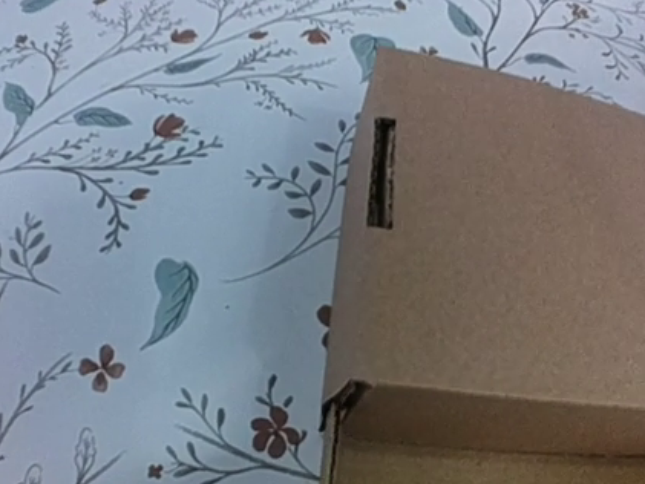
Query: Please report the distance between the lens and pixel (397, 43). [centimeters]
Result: 21.5 cm, roughly.
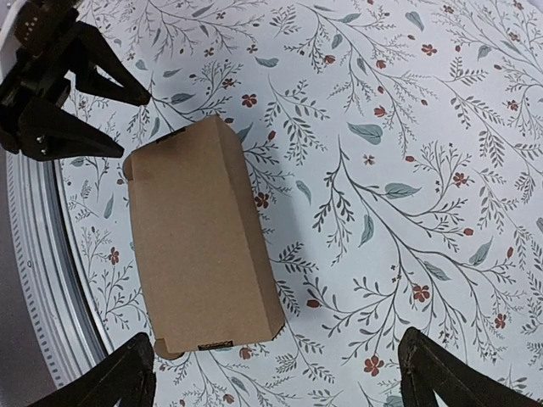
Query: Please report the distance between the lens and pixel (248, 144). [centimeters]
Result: 27.4 cm, roughly.
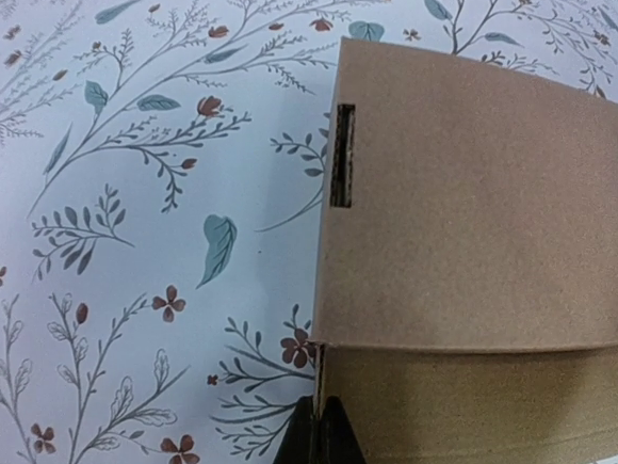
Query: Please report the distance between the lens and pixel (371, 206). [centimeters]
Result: 8.2 cm, roughly.
